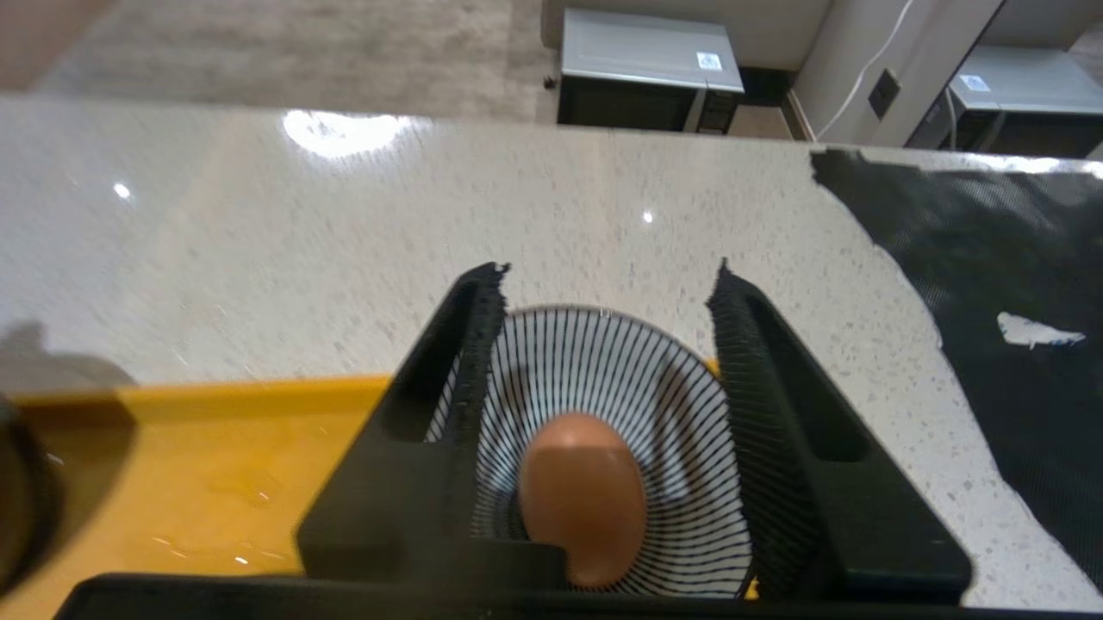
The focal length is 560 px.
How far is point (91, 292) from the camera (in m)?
0.242
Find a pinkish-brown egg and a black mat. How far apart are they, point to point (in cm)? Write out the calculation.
Pinkish-brown egg: at (582, 494), depth ≈ 15.9 cm
Black mat: at (992, 257), depth ≈ 31.3 cm
Difference across the image ≈ 25.5 cm
Depth difference = 31.3 - 15.9 = 15.4 cm
Distance = √(difference across the image² + depth difference²) = √(25.5² + 15.4²) = 29.8 cm
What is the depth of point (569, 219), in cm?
29.8
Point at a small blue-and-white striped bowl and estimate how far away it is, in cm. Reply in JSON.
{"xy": [604, 361], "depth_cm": 18.6}
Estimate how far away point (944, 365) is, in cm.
26.4
